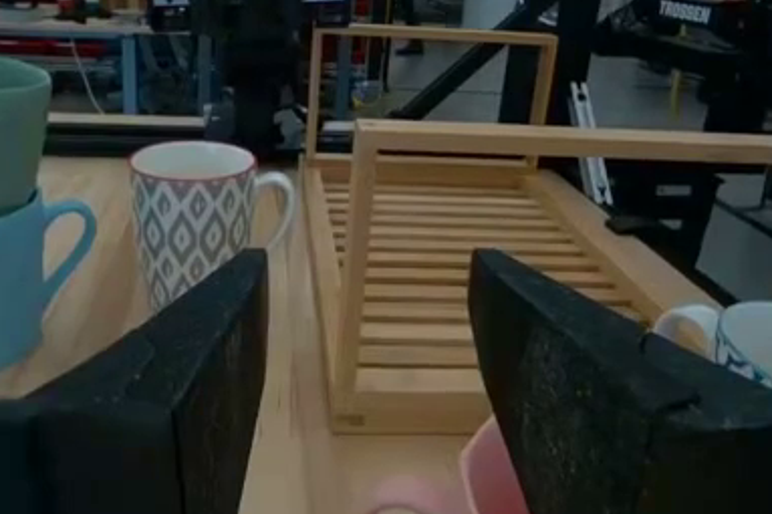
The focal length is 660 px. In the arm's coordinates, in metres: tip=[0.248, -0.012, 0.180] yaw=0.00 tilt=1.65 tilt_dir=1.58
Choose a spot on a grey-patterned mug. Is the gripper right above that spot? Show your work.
Grey-patterned mug: pixel (198, 182)
Going straight down, the gripper lands: below the image
Error right in the image ≈ -0.083 m
Error up in the image ≈ 0.289 m
Image right, in the arm's axes = (cos(yaw), sin(yaw)) = (cos(0.00), sin(0.00)) = (1.000, 0.000)
Image up, in the arm's axes = (-sin(yaw), cos(yaw)) = (0.000, 1.000)
Move = error right × image right + error up × image up = -0.083 × (1.000, 0.000) + 0.289 × (0.000, 1.000) = (-0.083, 0.289) m
Goal = tip + move = (0.248, -0.012) + (-0.083, 0.289) = (0.165, 0.277) m
Distance to move = √((-0.083)² + 0.289²) = 0.301 m
Lined up (within 0.02 m)? 0.301 ≥ 0.02, so no
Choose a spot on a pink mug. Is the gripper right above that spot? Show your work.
Pink mug: pixel (484, 496)
Going straight down, the gripper lands: below the image
Error right in the image ≈ 0.054 m
Error up in the image ≈ 0.088 m
Image right, in the arm's axes = (cos(yaw), sin(yaw)) = (cos(0.00), sin(0.00)) = (1.000, 0.000)
Image up, in the arm's axes = (-sin(yaw), cos(yaw)) = (0.000, 1.000)
Move = error right × image right + error up × image up = 0.054 × (1.000, 0.000) + 0.088 × (0.000, 1.000) = (0.054, 0.088) m
Goal = tip + move = (0.248, -0.012) + (0.054, 0.088) = (0.302, 0.076) m
Distance to move = √(0.054² + 0.088²) = 0.103 m
Lined up (within 0.02 m)? 0.103 ≥ 0.02, so no
